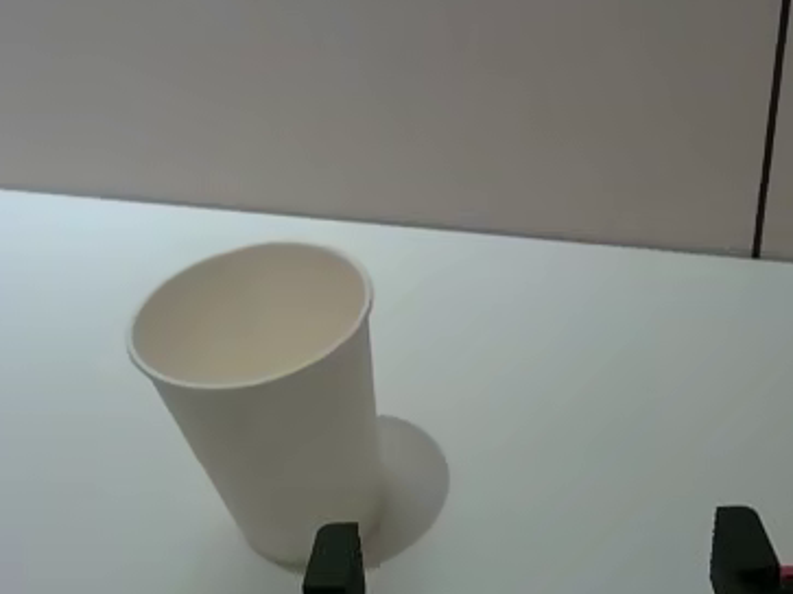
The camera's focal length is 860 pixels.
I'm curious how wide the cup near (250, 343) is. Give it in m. About 0.074 metres.
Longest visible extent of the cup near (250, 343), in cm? About 12.9 centimetres.
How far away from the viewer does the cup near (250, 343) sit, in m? About 0.358 metres.
